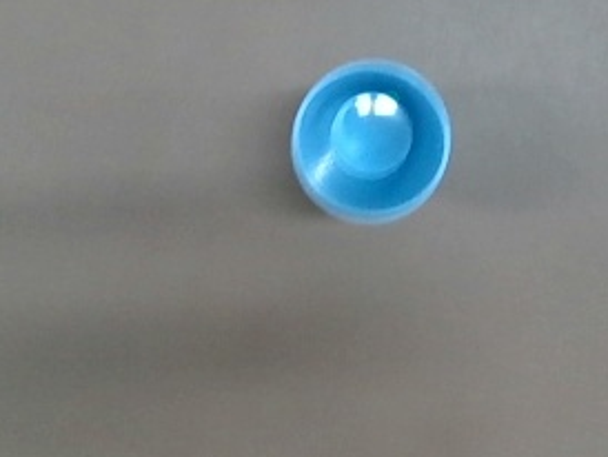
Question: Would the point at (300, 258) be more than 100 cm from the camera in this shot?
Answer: No

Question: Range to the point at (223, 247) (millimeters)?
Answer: Depth: 570 mm.

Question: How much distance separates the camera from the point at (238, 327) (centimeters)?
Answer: Somewhere near 57.7 cm.

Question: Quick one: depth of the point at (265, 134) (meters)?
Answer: Somewhere near 0.557 m.

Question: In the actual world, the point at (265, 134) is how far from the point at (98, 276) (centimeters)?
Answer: Roughly 14.5 cm.

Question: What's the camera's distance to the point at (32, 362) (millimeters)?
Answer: Estimated at 592 mm.

